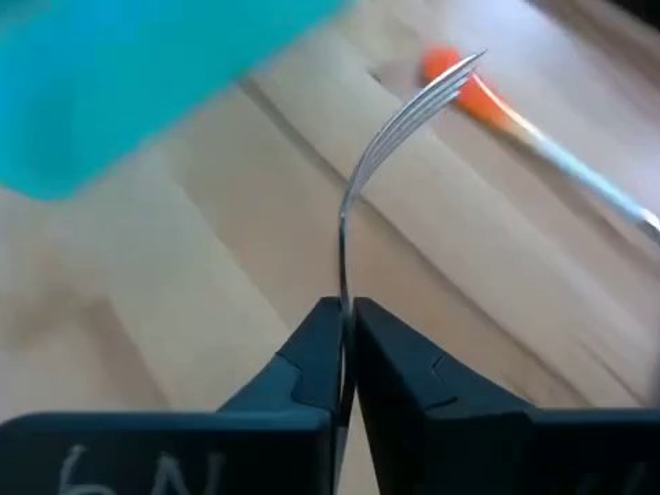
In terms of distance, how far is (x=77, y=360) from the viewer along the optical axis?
0.15m

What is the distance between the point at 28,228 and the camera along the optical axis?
166 millimetres

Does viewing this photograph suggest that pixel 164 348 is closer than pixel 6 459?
No

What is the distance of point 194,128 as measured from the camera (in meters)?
0.18

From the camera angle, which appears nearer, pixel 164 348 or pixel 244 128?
pixel 164 348

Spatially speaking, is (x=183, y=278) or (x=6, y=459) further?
(x=183, y=278)

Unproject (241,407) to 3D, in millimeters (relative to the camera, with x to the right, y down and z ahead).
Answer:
(-12, 21, 59)

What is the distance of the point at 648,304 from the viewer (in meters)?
0.14

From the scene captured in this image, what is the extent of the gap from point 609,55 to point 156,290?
0.19m

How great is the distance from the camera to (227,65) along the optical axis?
18.3cm

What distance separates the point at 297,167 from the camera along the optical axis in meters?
0.17

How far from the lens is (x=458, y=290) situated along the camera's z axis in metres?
0.15

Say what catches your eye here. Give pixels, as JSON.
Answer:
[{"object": "slim fork", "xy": [387, 143]}]

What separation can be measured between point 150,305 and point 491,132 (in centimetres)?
13.8

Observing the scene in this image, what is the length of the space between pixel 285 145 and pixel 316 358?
0.12 metres

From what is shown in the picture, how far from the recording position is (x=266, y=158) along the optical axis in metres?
0.17

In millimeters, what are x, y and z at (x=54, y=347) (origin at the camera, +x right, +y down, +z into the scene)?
(-94, 34, 149)
